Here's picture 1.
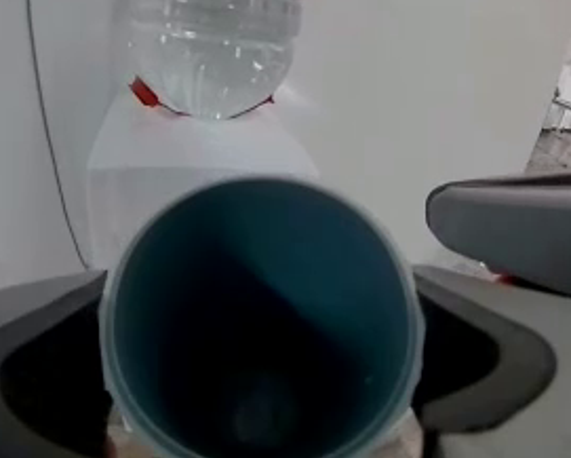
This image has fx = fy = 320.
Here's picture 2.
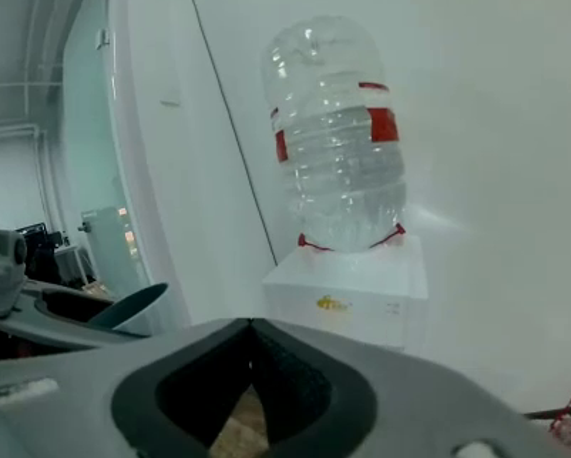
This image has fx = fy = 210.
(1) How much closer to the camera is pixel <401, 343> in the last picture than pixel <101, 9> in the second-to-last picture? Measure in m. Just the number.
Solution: 0.068
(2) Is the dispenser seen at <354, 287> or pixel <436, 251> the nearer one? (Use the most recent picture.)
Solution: dispenser seen at <354, 287>
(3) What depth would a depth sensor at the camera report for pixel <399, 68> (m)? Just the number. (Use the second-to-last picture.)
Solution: 0.710
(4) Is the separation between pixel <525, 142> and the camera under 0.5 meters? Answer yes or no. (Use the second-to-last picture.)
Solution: No.
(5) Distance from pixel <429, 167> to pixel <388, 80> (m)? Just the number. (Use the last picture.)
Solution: 0.241
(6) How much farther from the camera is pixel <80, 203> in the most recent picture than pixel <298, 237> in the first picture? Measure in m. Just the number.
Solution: 0.912
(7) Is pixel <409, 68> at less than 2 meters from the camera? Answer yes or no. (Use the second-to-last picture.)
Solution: Yes.
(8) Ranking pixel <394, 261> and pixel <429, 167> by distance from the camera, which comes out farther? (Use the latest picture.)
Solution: pixel <429, 167>
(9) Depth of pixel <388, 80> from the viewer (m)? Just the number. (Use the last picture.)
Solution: 0.459
